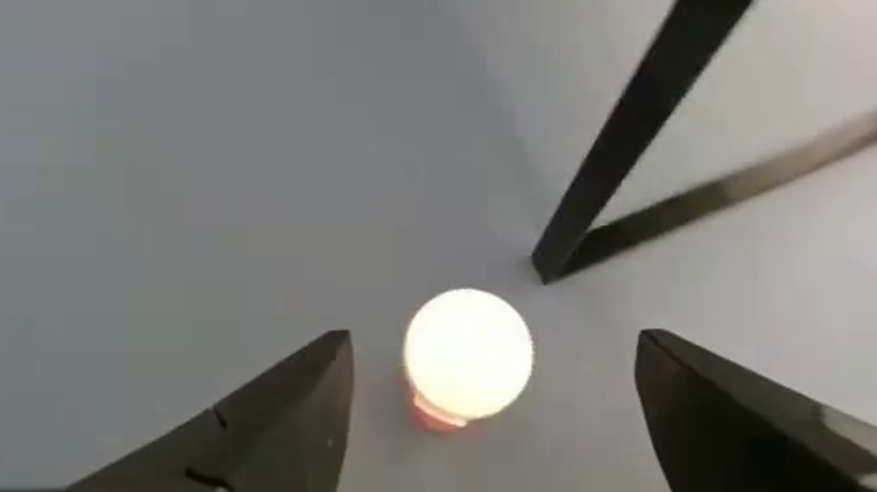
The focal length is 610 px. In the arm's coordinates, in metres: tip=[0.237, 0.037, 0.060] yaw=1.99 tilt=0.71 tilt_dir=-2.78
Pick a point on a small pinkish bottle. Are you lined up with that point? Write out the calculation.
Small pinkish bottle: at (466, 357)
Where the gripper would land if lowered straight down: (506, 368)
Error right in the image ~ -0.008 m
Error up in the image ~ 0.002 m
Image right, in the arm's axes = (cos(yaw), sin(yaw)) = (cos(1.99), sin(1.99)) = (-0.407, 0.913)
Image up, in the arm's axes = (-sin(yaw), cos(yaw)) = (-0.913, -0.407)
Move = error right * image right + error up * image up = -0.008 * (-0.407, 0.913) + 0.002 * (-0.913, -0.407) = (0.001, -0.008) m
Goal = tip + move = (0.237, 0.037) + (0.001, -0.008) = (0.238, 0.029) m
Length of the move = sqrt(0.001**2 + (-0.008)**2) = 0.008 m
Lined up (within 0.02 m)? 0.008 < 0.02, so yes
